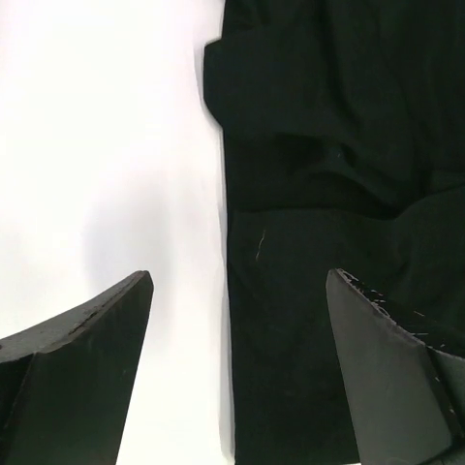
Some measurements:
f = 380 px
> Determine whether the black cloth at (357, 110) is within 28 centimetres of the end-effector fingertips. Reply YES or NO.
YES
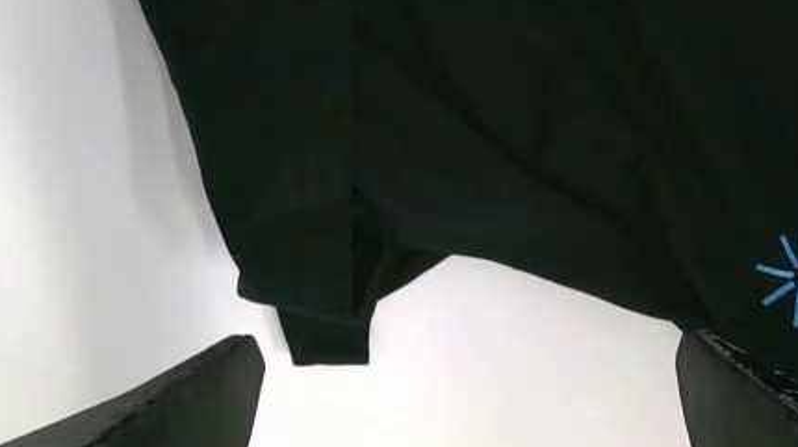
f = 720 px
> Determine whether the black cloth at (663, 63) is within 10 centimetres of the end-effector fingertips. Reply YES or NO.
NO
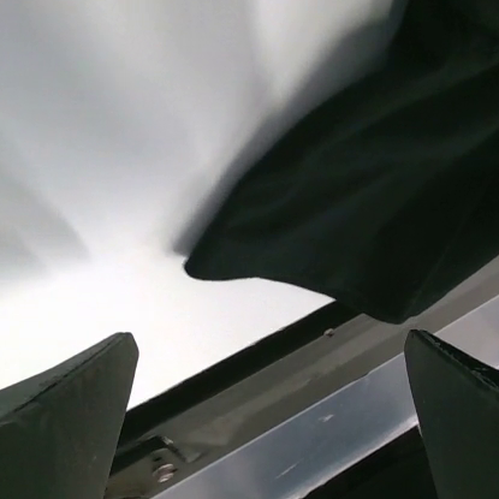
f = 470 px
> Determine whether the black cloth at (492, 132) is within 33 centimetres of the end-effector fingertips. Reply YES or NO.
YES
